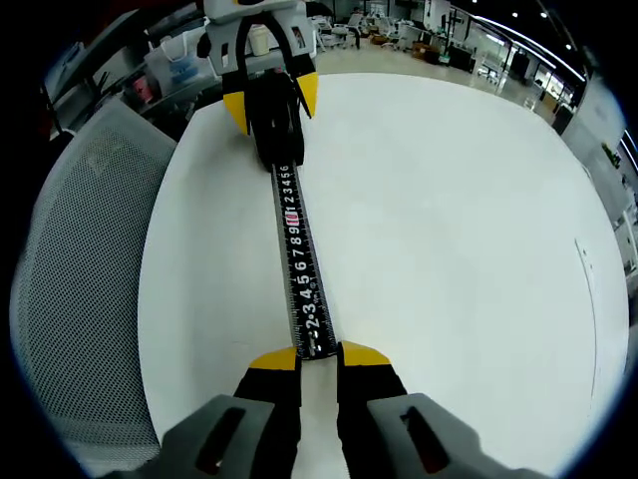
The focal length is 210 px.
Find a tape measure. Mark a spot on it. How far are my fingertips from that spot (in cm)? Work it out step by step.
Where the fingertips would meet: at (328, 343), depth ≈ 12.5 cm
Tape measure: at (313, 333), depth ≈ 12.0 cm
Ahead = object depth - fingertip depth = 12.0 - 12.5 = -0.5 cm
Right of the fingertips ≈ -0.9 cm
Down from the fingertips ≈ -0.9 cm
Total distance = sqrt(ahead^2 + right^2 + down^2) = sqrt((-0.5)^2 + (-0.9)^2 + (-0.9)^2) = 1.4 cm
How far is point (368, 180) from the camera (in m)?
0.186
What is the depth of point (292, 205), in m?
0.168
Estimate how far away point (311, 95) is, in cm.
16.3
